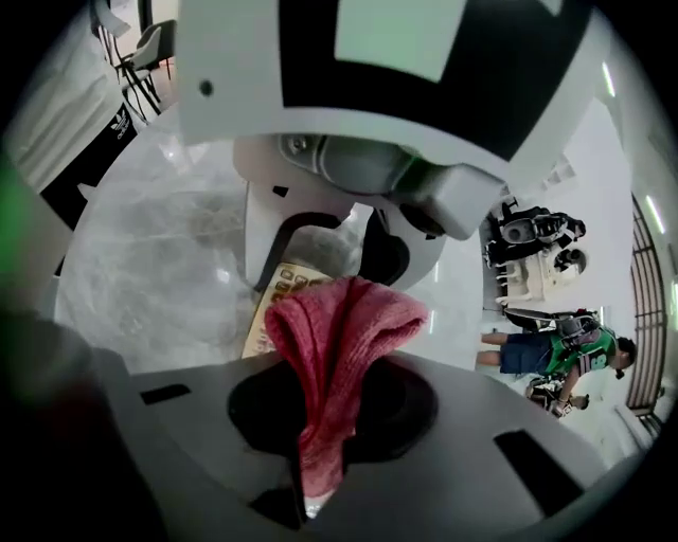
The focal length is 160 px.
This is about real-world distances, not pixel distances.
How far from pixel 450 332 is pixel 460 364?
0.082 meters

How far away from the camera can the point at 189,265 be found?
11.2cm

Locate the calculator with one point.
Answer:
(279, 296)

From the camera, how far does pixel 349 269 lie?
0.563ft

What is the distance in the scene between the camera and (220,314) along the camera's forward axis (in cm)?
11.7

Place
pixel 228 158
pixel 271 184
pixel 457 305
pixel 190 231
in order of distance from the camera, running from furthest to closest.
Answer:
pixel 457 305, pixel 228 158, pixel 190 231, pixel 271 184

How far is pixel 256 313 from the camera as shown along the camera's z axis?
115 mm

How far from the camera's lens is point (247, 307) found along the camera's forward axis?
0.416 feet

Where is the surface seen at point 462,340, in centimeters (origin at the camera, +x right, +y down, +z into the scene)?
(23.1, 14.0, 23.8)

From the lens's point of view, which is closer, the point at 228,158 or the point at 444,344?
the point at 228,158

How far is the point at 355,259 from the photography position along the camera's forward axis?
7.00 inches

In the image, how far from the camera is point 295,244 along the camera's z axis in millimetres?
155

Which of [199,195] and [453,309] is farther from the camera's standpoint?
[453,309]

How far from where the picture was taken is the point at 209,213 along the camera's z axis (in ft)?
0.411

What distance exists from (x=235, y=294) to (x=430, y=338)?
25.2 centimetres

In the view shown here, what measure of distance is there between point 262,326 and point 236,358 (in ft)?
0.144

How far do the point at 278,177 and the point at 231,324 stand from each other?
0.403 feet

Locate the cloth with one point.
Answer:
(340, 340)

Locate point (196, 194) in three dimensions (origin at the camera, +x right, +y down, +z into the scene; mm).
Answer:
(-143, -72, 122)
